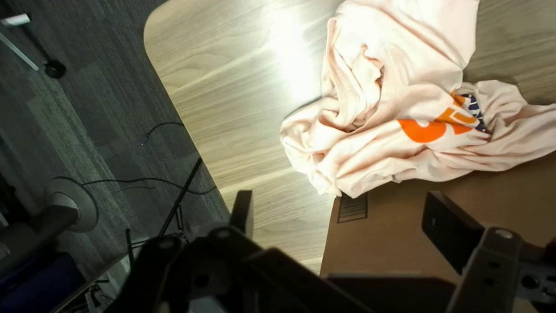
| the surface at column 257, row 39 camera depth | 41.4 centimetres |
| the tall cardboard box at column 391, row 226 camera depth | 32.9 centimetres |
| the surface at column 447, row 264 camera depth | 25.1 centimetres |
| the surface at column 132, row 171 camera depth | 150.2 centimetres |
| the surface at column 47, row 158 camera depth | 161.2 centimetres |
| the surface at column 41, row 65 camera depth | 140.2 centimetres |
